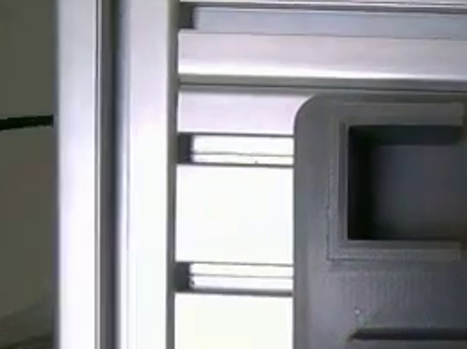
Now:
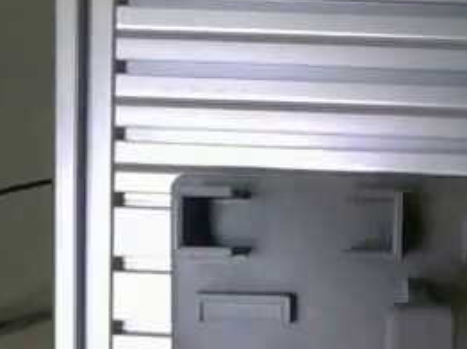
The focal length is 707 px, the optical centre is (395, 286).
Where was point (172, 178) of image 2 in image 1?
[295, 102]
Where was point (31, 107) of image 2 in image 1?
[24, 82]
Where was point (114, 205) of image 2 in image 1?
[177, 162]
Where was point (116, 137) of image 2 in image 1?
[181, 26]
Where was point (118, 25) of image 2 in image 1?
out of view
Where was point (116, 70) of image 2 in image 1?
out of view
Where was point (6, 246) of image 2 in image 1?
out of view
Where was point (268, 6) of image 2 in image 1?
out of view
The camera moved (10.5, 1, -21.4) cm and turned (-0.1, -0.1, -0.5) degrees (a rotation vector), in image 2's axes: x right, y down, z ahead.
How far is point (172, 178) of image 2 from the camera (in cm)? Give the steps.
In image 1: (295, 102)
Lens distortion: small
With the camera's turn undone = (295, 102) rotated by (0.1, 0.1, 0.5) degrees = (298, 100)
Parallax in x = 298 - 172 = 126 px
Pixels from centre = 298 - 395 = -97 px
Depth = (focal length · move right - pixels from centre · move ahead) / parallax = (707 · 10.5 - (-97) · (-21.4)) / 126 = (7423.5 - 2075.8) / 126 = 5347.7 / 126 = 42.4 cm
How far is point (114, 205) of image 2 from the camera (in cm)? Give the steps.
In image 1: (177, 162)
Lens distortion: small
With the camera's turn undone = (177, 162) rotated by (0.1, 0.1, 0.5) degrees = (179, 159)
Parallax in x = 179 - 114 = 65 px
Pixels from centre = 179 - 395 = -216 px
Depth = (focal length · move right - pixels from centre · move ahead) / parallax = (707 · 10.5 - (-216) · (-21.4)) / 65 = (7423.5 - 4622.4) / 65 = 2801.1 / 65 = 43.1 cm
